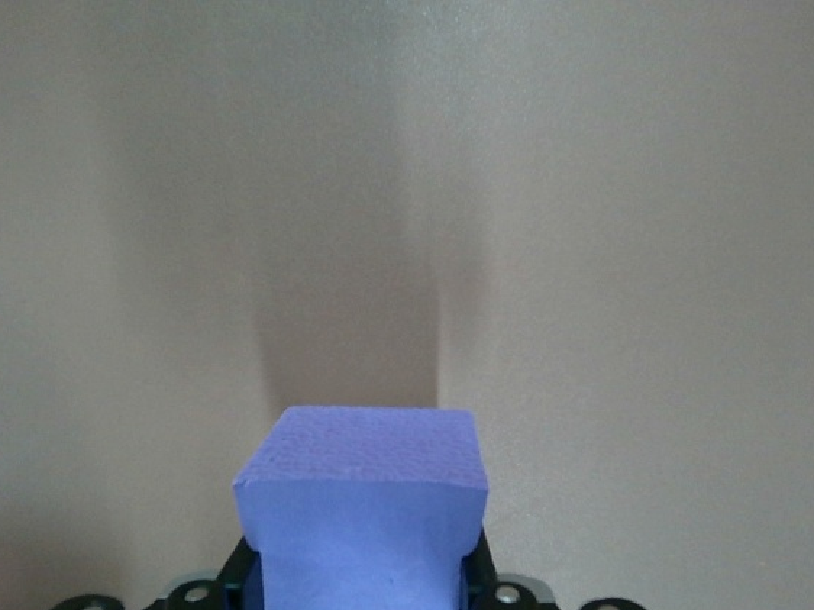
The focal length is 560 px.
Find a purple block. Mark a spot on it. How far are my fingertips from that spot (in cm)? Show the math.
Where the fingertips would meet: pixel (366, 566), depth ≈ 16.4 cm
Purple block: pixel (359, 500), depth ≈ 13.0 cm
Forward = object depth − fingertip depth = 13.0 − 16.4 = -3.4 cm
Right of the fingertips ≈ 0.1 cm
Down from the fingertips ≈ -2.8 cm
Total distance = √(forward² + right² + down²) = √((-3.4)² + 0.1² + (-2.8)²) = 4.4 cm
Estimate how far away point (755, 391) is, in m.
0.228
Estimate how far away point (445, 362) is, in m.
0.228
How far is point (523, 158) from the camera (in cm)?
21.5
